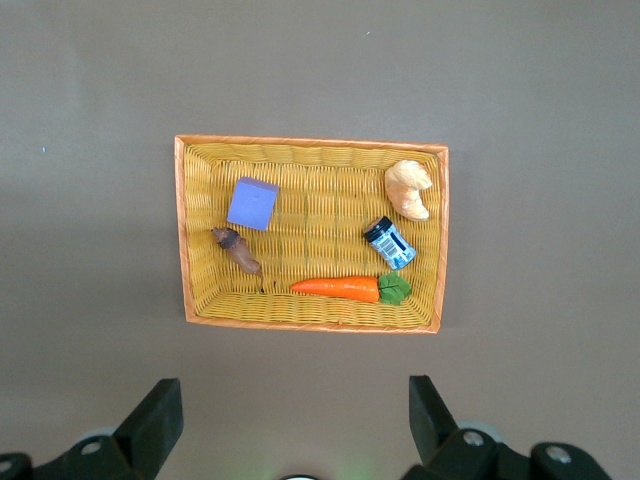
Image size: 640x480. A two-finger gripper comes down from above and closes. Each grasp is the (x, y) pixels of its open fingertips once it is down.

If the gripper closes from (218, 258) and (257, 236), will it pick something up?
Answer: Yes

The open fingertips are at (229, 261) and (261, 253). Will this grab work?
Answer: Yes

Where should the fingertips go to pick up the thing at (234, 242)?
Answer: [[225, 256], [252, 240]]

